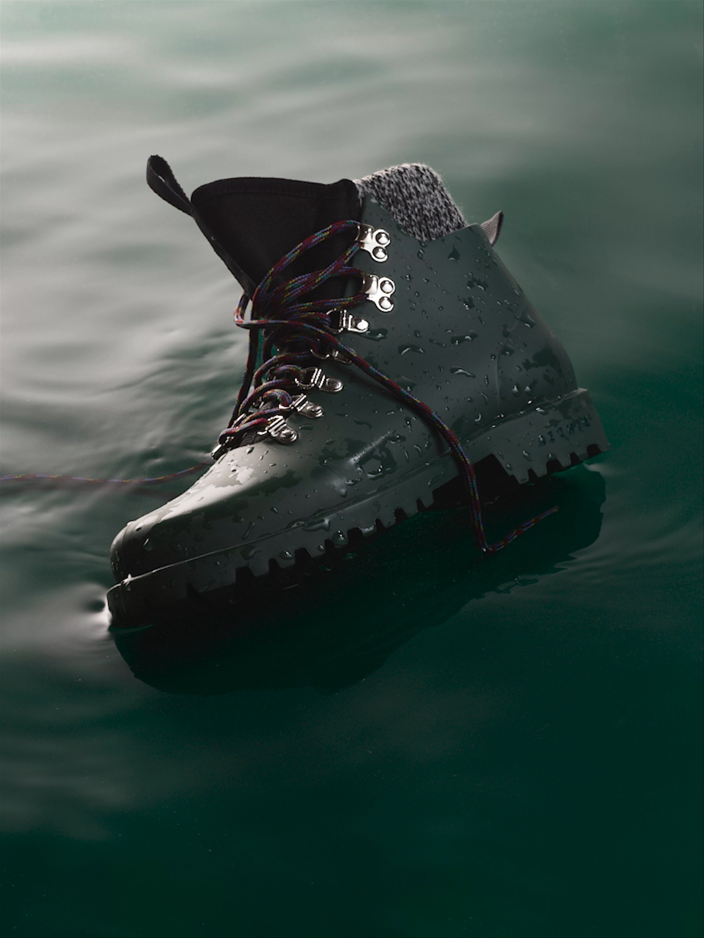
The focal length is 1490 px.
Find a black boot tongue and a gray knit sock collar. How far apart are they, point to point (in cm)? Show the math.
Black boot tongue: pixel (273, 222), depth ≈ 84.4 cm
Gray knit sock collar: pixel (414, 200), depth ≈ 87.4 cm
Difference in the image plane ≈ 8.3 cm
Depth difference = 87.4 - 84.4 = 3.0 cm
Distance = sqrt(difference in the image plane^2 + depth difference^2) = sqrt(8.3^2 + 3.0^2) = 8.8 cm
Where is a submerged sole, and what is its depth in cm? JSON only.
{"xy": [377, 512], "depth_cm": 79.6}
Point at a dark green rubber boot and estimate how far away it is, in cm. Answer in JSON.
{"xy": [344, 408], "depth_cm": 81.7}
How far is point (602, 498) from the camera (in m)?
0.868
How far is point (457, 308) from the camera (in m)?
0.855
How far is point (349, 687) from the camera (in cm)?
75.5
